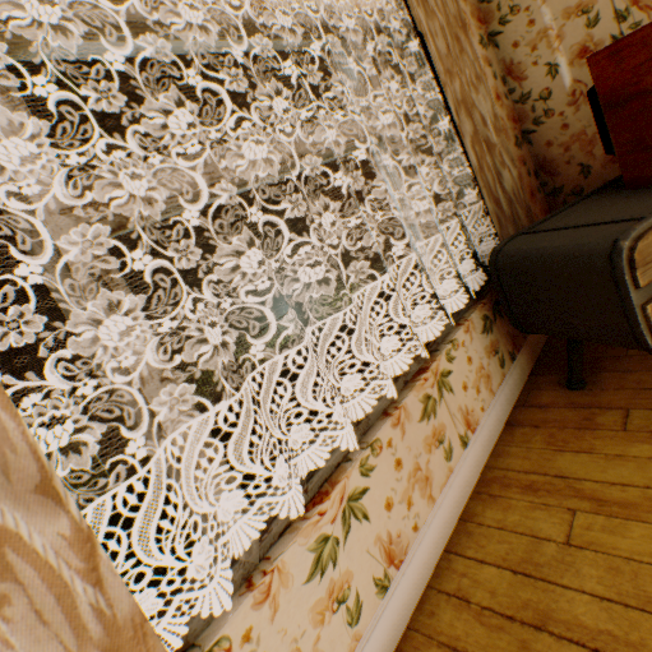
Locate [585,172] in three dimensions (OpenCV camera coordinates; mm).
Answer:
(2053, -1232, 3322)

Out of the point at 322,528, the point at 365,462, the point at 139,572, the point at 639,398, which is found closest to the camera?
the point at 322,528

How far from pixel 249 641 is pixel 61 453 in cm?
2571

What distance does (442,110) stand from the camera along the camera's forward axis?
2.70 m

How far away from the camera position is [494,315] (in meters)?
2.55

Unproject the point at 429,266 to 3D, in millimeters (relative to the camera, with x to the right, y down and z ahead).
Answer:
(580, -348, 2348)

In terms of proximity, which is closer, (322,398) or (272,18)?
(272,18)

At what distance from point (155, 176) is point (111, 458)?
14.8 meters

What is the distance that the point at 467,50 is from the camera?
2.58 metres

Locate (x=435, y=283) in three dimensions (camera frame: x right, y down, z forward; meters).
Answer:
(0.62, -0.25, 2.38)

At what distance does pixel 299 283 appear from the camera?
42492mm

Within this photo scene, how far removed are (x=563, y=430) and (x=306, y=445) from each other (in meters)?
1.40

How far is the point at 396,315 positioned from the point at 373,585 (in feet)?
55.8

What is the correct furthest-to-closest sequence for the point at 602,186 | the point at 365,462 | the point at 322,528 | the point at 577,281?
the point at 602,186
the point at 577,281
the point at 365,462
the point at 322,528

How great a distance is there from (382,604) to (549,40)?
12.4 feet

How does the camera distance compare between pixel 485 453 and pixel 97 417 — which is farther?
pixel 97 417

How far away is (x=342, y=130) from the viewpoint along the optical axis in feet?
6.06

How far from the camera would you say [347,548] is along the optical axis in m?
1.46

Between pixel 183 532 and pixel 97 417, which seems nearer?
pixel 183 532

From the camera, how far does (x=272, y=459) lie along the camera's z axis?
11.3 m

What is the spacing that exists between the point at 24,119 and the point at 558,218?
2294 millimetres

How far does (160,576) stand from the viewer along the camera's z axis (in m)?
8.84

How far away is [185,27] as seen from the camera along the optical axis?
1.34 m
